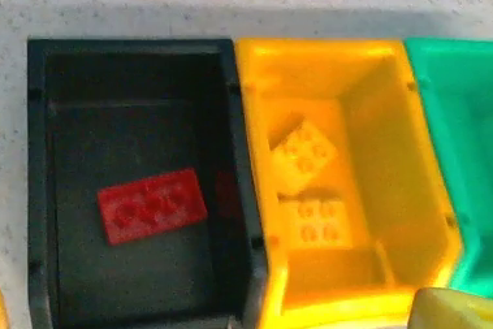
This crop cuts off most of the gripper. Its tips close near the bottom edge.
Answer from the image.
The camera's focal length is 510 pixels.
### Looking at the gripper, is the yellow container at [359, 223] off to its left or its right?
right

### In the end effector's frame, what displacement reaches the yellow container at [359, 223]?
right: 11.1 cm, down: 15.6 cm, forward: 23.1 cm

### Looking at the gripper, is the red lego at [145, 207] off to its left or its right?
left

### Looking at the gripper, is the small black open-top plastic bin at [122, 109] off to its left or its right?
left

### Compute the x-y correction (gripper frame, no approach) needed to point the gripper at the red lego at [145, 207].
left: 3.9 cm, down: 11.7 cm

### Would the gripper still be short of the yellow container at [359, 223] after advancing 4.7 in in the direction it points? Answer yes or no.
yes

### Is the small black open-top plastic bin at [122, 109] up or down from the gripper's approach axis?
down

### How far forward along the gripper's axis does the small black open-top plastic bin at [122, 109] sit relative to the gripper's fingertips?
25.7 cm

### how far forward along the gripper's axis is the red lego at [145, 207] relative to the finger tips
19.4 cm

